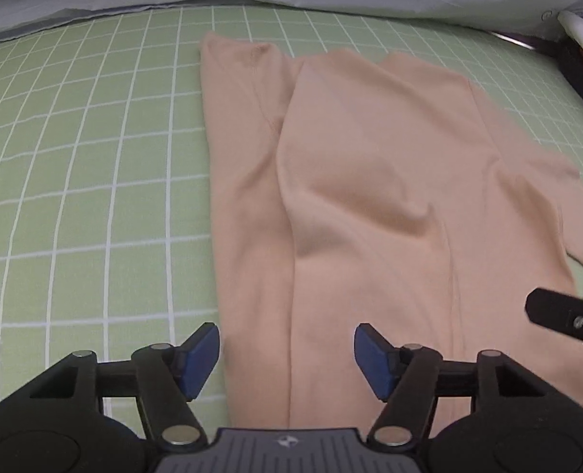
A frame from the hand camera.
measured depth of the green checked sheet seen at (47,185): 21.2 cm
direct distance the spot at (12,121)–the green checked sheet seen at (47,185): 10.9 cm
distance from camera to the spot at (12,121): 24.1 cm
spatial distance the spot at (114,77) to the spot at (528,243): 38.6 cm
